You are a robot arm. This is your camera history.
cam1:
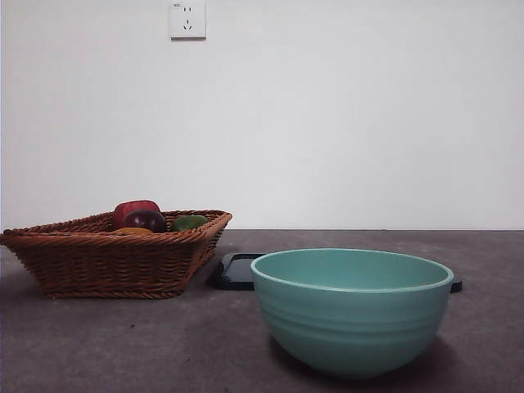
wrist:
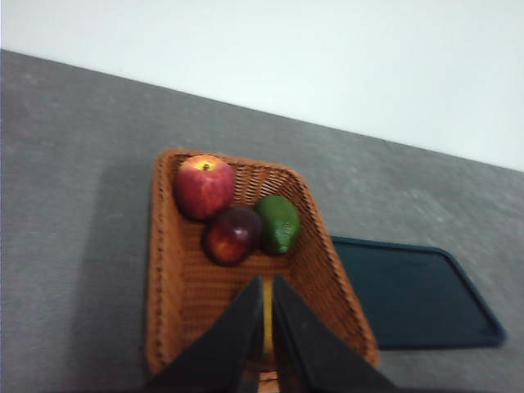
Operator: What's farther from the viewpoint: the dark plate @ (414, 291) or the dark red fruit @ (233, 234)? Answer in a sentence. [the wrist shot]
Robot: Of the pair the dark plate @ (414, 291) and the dark red fruit @ (233, 234), the one farther out is the dark plate.
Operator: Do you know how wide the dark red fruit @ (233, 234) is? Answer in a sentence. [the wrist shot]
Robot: The real width of the dark red fruit @ (233, 234) is roughly 67 mm.
